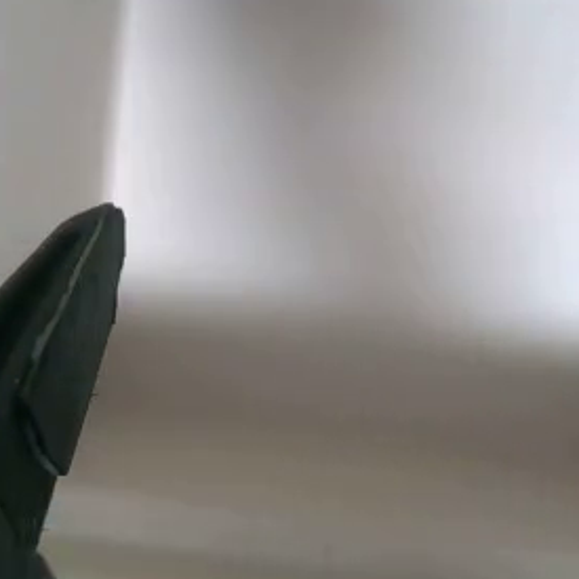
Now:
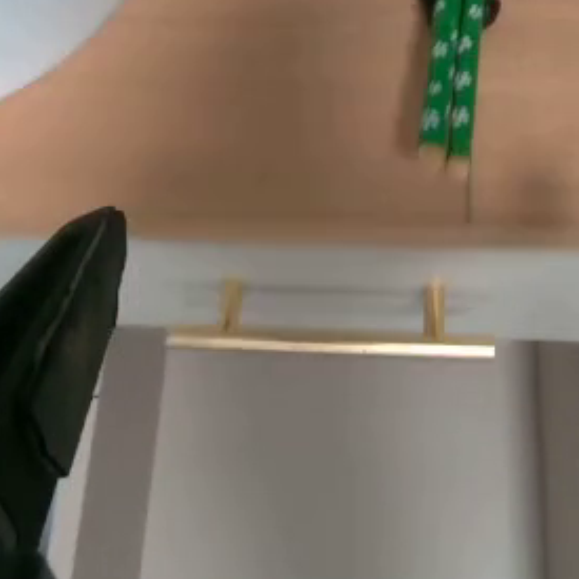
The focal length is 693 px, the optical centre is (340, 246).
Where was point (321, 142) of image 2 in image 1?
out of view
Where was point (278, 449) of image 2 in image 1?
out of view
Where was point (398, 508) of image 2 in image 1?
[476, 52]
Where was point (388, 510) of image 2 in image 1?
[460, 54]
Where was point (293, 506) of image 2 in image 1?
[325, 42]
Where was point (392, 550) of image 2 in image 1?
[462, 107]
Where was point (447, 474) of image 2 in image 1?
[550, 9]
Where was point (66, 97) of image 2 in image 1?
out of view
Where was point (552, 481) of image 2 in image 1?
out of view
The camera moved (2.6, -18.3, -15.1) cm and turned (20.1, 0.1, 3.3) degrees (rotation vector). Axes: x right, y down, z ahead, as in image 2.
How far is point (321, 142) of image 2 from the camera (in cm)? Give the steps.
In image 1: out of view, so can't triangulate
Estimated depth ≈ 21.4 cm
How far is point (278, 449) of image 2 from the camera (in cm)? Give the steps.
In image 1: out of view, so can't triangulate
Estimated depth ≈ 57.2 cm
